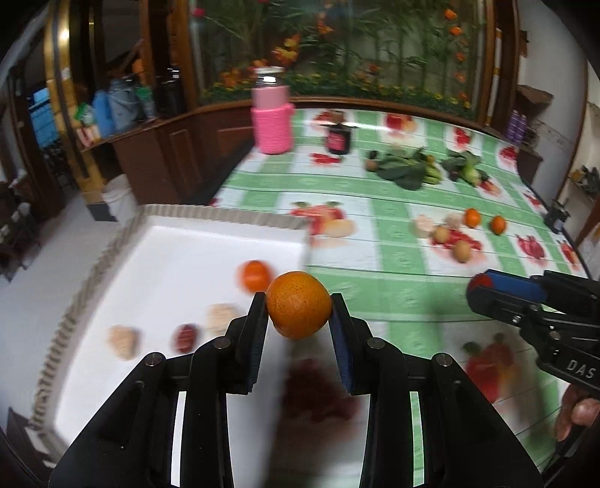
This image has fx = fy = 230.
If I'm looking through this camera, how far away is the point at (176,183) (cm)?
about 130.8 centimeters
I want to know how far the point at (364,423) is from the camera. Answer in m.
about 0.133 meters
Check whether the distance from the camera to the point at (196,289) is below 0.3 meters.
yes
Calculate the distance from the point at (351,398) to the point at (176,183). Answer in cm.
about 151.5 centimeters
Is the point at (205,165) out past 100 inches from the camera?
no
